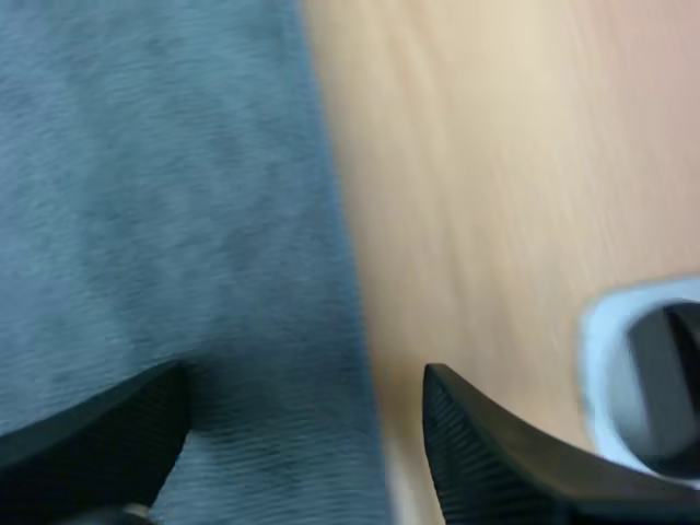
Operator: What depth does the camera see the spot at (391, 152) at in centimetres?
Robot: 12.9 cm
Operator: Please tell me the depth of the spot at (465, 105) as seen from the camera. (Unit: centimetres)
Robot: 13.2 cm
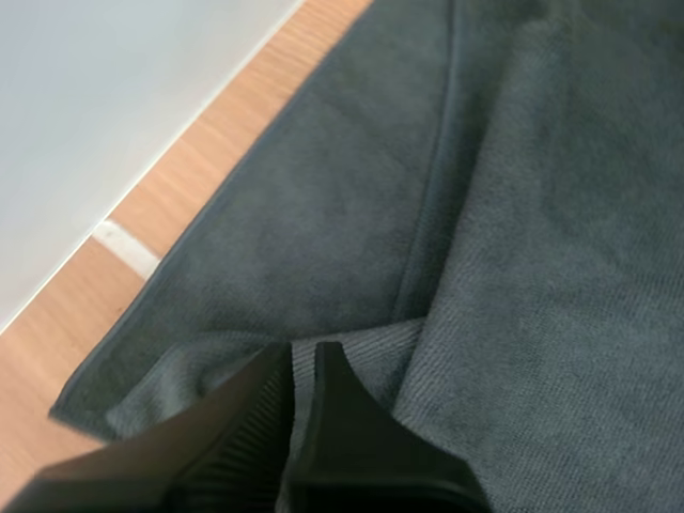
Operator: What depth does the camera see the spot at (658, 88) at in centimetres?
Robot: 20.6 cm
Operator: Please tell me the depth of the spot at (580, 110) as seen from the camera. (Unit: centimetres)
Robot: 20.5 cm
